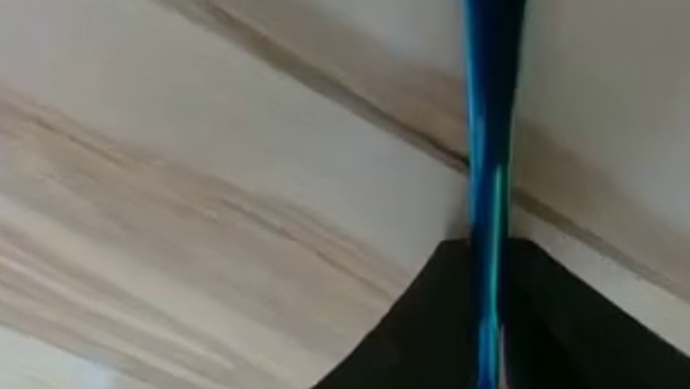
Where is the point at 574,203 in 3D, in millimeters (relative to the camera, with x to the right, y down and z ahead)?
(33, 1, 102)

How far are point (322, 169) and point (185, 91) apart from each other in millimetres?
23

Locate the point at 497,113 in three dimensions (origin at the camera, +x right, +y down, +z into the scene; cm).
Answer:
(2.1, -1.1, 9.6)

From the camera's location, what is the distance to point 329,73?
0.100m

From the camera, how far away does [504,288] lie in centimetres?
9.2

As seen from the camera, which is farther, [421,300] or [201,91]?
[201,91]

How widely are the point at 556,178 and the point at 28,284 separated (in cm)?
9.7

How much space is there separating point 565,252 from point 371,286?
3.2 cm

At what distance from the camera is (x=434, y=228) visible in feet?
0.363

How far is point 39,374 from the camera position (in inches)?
6.14

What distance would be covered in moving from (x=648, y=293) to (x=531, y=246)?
2.2 centimetres

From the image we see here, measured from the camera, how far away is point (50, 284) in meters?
0.139

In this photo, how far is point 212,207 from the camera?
0.119m

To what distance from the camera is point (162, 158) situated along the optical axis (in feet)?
0.379

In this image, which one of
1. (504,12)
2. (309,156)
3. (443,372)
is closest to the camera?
(443,372)

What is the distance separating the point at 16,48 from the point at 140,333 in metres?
0.057

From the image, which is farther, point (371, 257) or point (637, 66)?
point (371, 257)

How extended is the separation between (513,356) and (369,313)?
0.121 ft

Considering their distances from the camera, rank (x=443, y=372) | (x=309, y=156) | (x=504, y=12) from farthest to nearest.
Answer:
(x=309, y=156) > (x=504, y=12) > (x=443, y=372)

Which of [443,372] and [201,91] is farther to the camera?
[201,91]

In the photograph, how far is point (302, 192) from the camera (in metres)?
0.113

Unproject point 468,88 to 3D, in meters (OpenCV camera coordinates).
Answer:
(0.017, -0.014, 0.095)

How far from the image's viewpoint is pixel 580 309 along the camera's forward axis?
0.079 m
